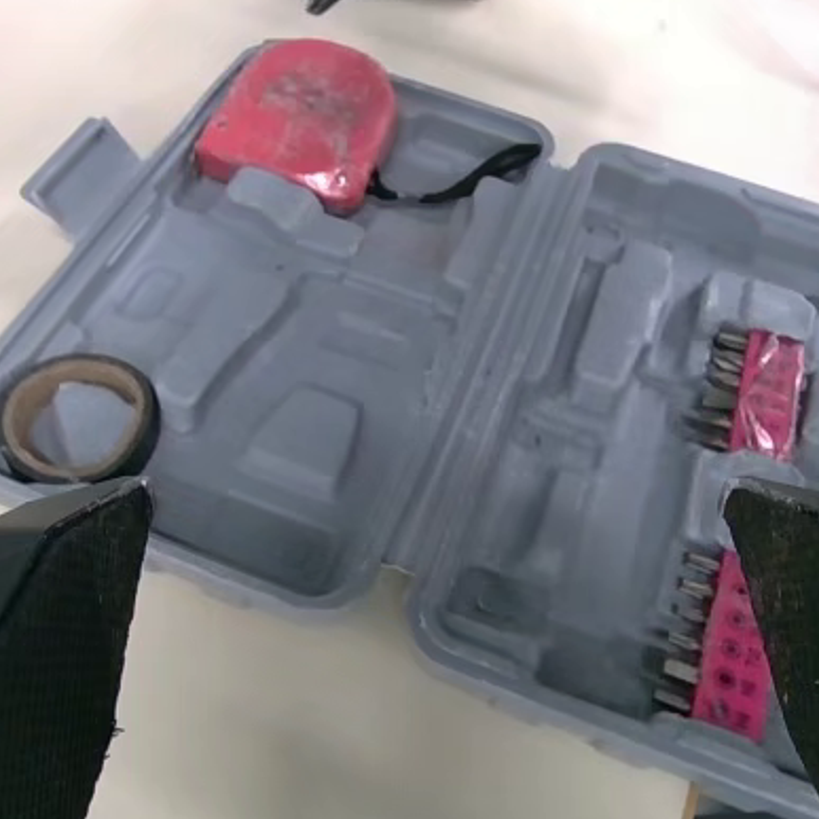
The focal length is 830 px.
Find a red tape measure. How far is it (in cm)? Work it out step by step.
Location: (293, 123)
Edges: (225, 97), (390, 143)
Size in the image = √((390 - 225)² + (143 - 97)²) = 171 px
True size ≈ 6.1 cm
Depth = focal length × true size / size in the image = 830 × 6.1 / 171 = 29.6 cm
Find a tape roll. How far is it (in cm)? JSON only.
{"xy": [79, 413], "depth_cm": 22.7}
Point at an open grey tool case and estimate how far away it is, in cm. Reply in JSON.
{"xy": [322, 392], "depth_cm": 23.7}
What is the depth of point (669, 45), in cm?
36.2
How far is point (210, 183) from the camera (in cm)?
28.5
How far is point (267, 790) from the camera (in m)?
0.18
